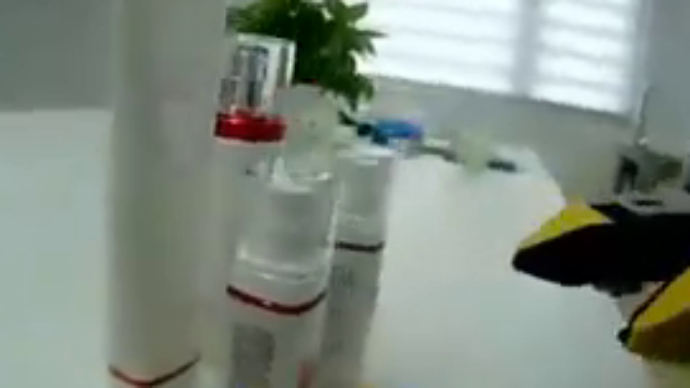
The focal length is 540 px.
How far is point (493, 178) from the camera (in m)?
1.034
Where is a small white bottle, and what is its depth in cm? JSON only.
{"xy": [364, 168], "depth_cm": 22.9}
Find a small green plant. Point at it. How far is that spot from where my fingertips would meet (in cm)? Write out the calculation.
Where the fingertips would meet: pixel (290, 361), depth ≈ 12.4 cm
Small green plant: pixel (323, 29), depth ≈ 107.7 cm
Forward = object depth − fingertip depth = 107.7 − 12.4 = 95.3 cm
Right of the fingertips ≈ 4.8 cm
Down from the fingertips ≈ -30.3 cm
Total distance = √(forward² + right² + down²) = √(95.3² + 4.8² + (-30.3)²) = 100.1 cm
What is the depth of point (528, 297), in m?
0.412
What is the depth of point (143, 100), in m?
0.175
